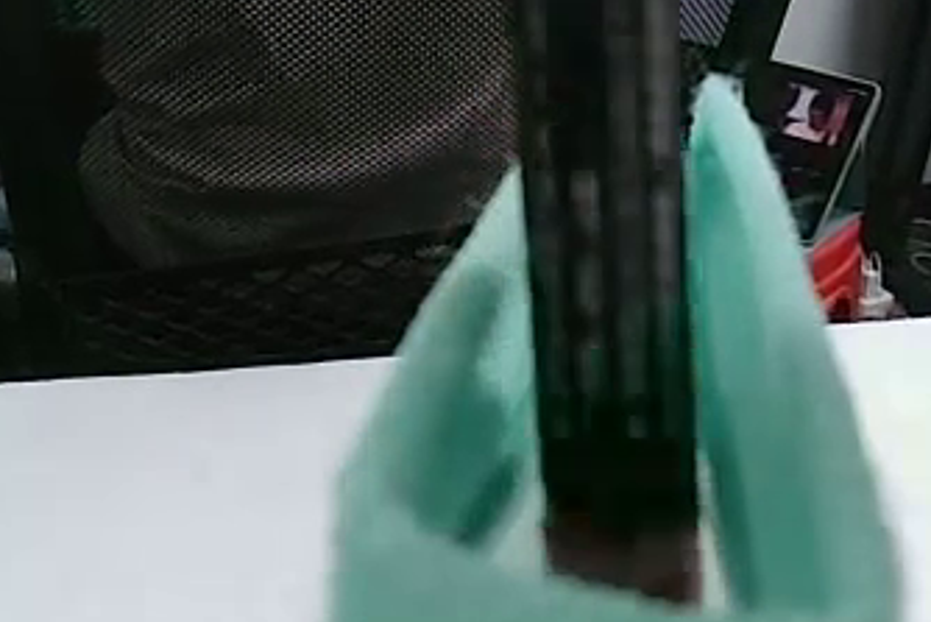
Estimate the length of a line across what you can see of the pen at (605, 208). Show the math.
True size ≈ 1.0 cm
Opposite edges: (526, 211), (682, 206)
Size in the image = √((682 − 526)² + (211 − 206)²) = 156 px
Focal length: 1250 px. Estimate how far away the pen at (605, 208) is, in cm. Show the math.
Depth = focal length × true size / size in the image = 1250 × 1.0 / 156 = 8.0 cm
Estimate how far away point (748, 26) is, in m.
0.755
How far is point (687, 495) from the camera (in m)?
0.087
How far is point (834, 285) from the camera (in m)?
1.654
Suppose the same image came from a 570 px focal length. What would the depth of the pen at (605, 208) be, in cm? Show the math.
Depth = focal length × true size / size in the image = 570 × 1.0 / 156 = 3.7 cm
